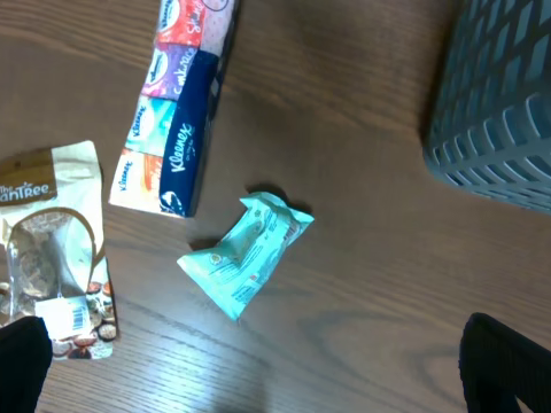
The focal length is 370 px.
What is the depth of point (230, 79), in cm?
40.3
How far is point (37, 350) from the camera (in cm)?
9.1
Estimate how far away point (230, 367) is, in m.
0.385
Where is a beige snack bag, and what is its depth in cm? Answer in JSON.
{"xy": [30, 202], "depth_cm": 36.2}
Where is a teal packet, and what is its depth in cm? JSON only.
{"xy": [229, 269], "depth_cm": 34.9}
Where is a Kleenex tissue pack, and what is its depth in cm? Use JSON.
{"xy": [155, 187], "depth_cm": 34.1}
